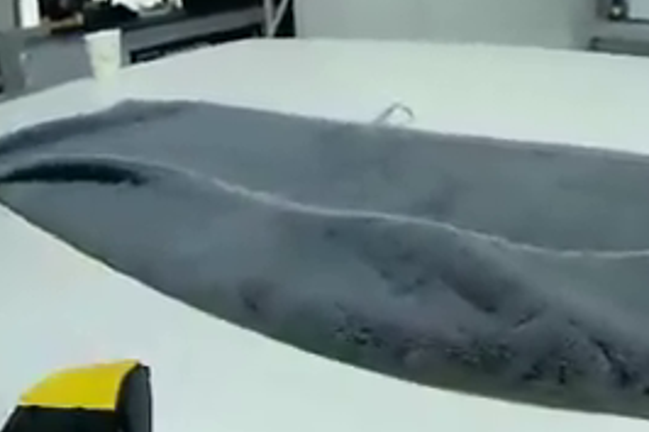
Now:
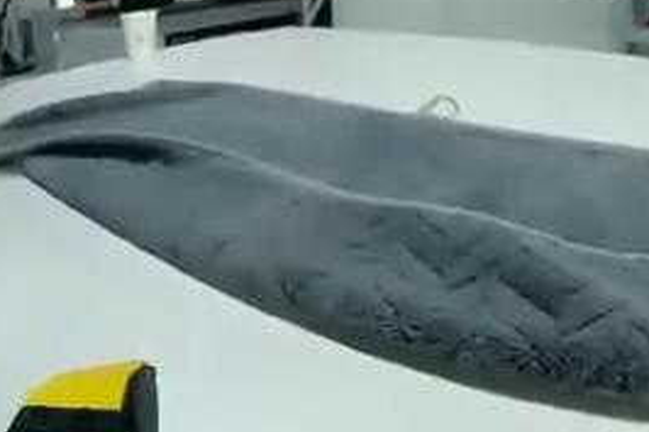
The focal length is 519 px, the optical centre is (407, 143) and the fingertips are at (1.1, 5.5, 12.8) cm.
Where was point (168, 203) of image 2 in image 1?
[139, 225]
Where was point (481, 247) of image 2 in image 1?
[427, 253]
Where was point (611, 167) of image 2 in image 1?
[560, 167]
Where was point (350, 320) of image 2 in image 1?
[305, 327]
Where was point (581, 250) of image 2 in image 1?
[526, 250]
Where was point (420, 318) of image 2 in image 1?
[370, 322]
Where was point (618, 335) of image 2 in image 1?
[554, 330]
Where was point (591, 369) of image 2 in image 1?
[530, 364]
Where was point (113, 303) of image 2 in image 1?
[88, 326]
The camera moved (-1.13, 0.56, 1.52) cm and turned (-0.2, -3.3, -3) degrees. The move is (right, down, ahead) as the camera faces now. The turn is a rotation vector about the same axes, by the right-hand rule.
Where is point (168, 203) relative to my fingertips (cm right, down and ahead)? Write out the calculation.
Match in image 1: (139, 225)
Lens distortion: too large to triangulate
Depth by eye: about 26.9 cm
Right of the camera: about -13.5 cm
Down from the camera: about 3.4 cm
Offset = (right, down, depth) - fingertips = (-13.5, 3.4, 26.9) - (1.1, 5.5, 12.8) = (-14.6, -2.1, 14.1) cm
Between the fingers? no
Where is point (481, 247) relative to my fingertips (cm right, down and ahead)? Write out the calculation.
Match in image 1: (427, 253)
Lens distortion: small
Corrected for the turn = (427, 253) rotated by (0.2, 3.3, 3) degrees = (451, 253)
Shift in x = 451 - 481 = -30 px
Pixels from centre = 451 - 407 = 44 px
Depth = (focal length * move right - pixels from centre * move ahead) / shift = (519 * (-1.13) - 44 * 1.52) / (-30) = (-586.47 - 66.88) / (-30) = -653.35 / (-30) = 21.8 cm
Right of the camera: about 3.2 cm
Down from the camera: about 4.5 cm
Offset = (right, down, depth) - fingertips = (3.2, 4.5, 21.8) - (1.1, 5.5, 12.8) = (2.1, -1.0, 9.0) cm
Between the fingers? no
